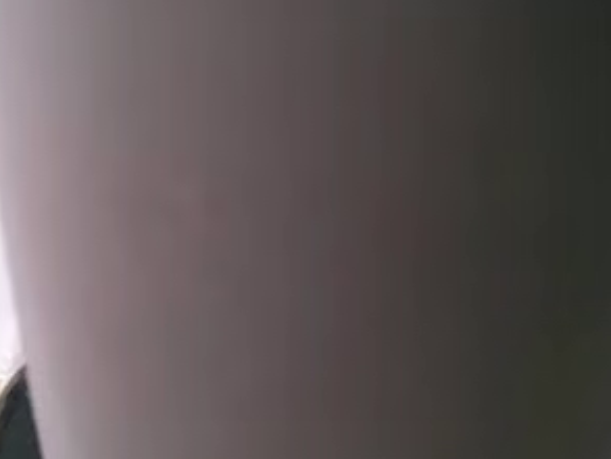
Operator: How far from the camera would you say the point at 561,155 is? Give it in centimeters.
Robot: The camera is 4.5cm from the point at 561,155.
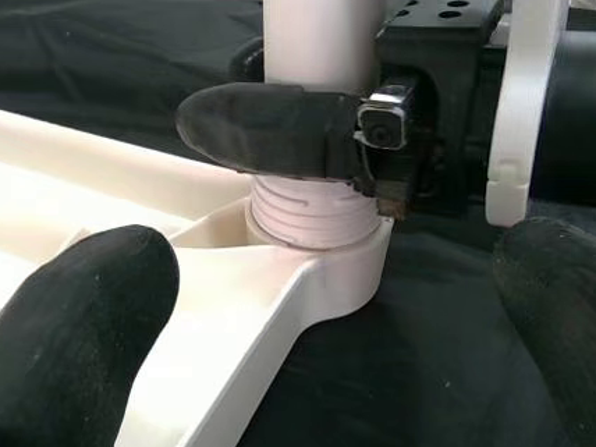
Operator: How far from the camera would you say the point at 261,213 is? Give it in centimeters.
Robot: The camera is 19.2cm from the point at 261,213.
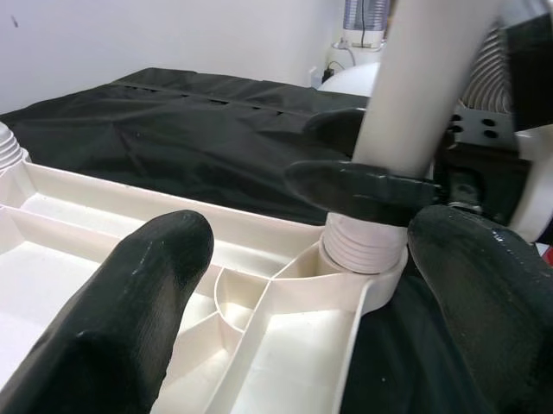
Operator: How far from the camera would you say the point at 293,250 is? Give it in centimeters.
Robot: The camera is 24.3cm from the point at 293,250.
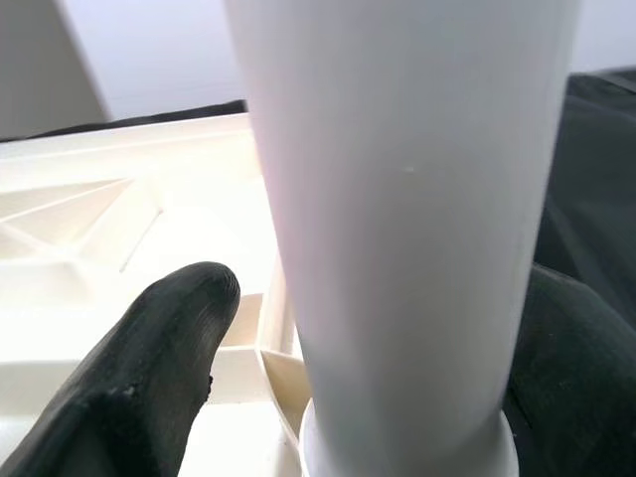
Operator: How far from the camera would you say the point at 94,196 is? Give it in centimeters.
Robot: The camera is 25.6cm from the point at 94,196.
